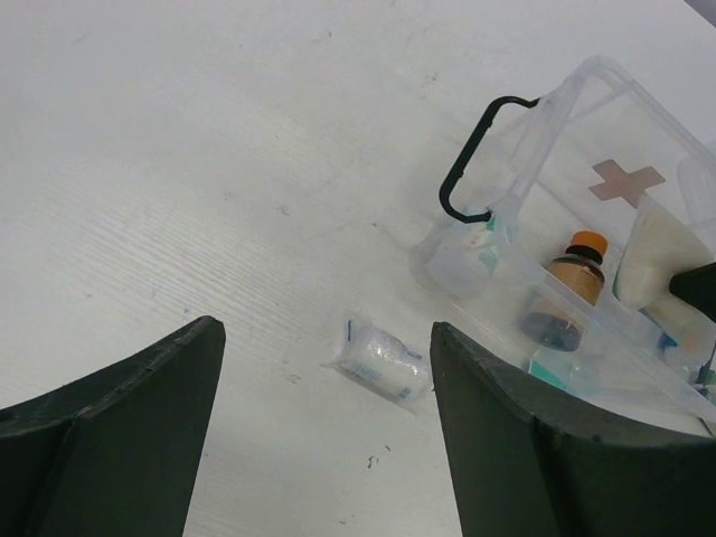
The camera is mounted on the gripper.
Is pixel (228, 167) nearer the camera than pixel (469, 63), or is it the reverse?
Pixel (228, 167)

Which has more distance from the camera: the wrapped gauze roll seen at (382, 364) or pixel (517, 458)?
The wrapped gauze roll seen at (382, 364)

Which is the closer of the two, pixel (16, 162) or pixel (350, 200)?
Pixel (16, 162)

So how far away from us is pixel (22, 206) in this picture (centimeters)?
~29.2 centimetres

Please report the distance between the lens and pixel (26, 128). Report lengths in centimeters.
~30.0 centimetres

